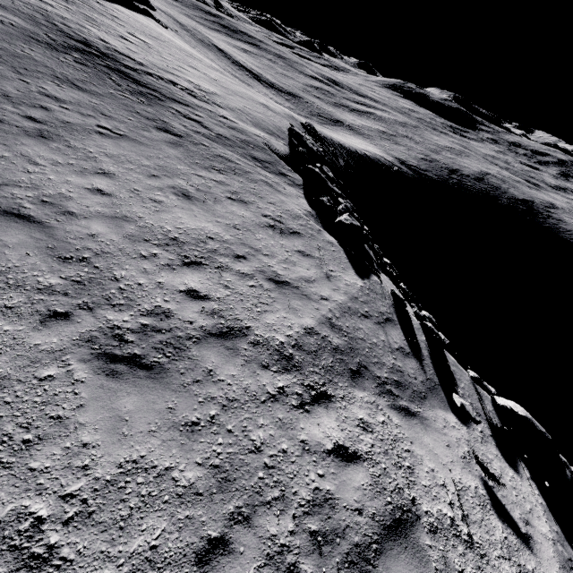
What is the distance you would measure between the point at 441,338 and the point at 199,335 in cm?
1063

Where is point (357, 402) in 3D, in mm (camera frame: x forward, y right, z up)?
(5934, 1474, -2401)

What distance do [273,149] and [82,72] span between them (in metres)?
9.29

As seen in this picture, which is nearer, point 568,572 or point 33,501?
point 33,501

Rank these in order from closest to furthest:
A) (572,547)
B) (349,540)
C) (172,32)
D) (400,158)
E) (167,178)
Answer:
(349,540), (572,547), (167,178), (172,32), (400,158)

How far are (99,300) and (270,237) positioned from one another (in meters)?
5.09

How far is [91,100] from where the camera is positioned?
11125mm

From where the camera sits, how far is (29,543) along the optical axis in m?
2.91

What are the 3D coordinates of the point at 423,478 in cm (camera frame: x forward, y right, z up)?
(518, 249, -347)

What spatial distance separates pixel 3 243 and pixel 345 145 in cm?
4511

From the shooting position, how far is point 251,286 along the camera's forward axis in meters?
7.00

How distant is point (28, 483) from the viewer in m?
3.22

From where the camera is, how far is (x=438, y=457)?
19.1 ft

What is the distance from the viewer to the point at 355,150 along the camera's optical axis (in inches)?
1822

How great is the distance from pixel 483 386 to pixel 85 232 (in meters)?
10.8

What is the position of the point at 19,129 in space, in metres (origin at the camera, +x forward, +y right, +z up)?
(8.09, -7.55, 4.44)

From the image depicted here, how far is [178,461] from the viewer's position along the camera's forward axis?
152 inches

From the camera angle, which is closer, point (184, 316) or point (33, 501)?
point (33, 501)

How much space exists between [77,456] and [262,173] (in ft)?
39.1

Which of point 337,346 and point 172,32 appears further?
point 172,32

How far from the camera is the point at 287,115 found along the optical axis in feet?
95.9

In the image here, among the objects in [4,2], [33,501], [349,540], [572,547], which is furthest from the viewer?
[4,2]

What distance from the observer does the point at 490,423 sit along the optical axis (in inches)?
313
